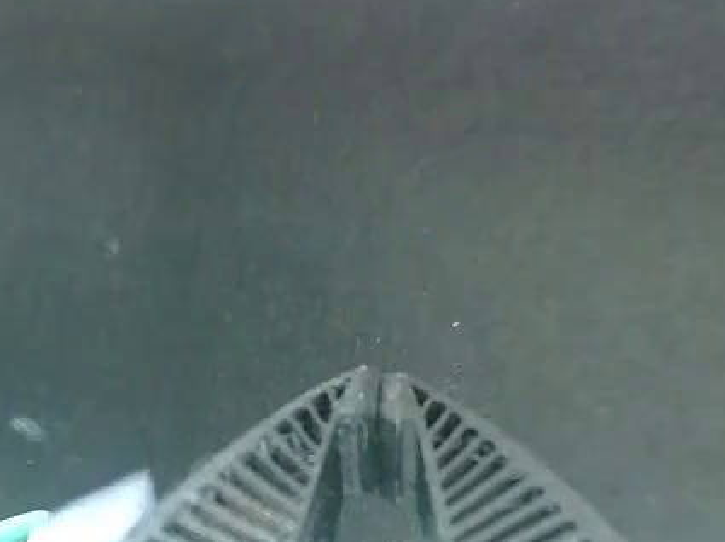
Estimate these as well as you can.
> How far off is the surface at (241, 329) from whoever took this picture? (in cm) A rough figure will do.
23 centimetres.
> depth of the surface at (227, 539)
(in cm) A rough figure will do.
9 centimetres.
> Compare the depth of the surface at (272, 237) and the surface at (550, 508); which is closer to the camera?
The surface at (550, 508).
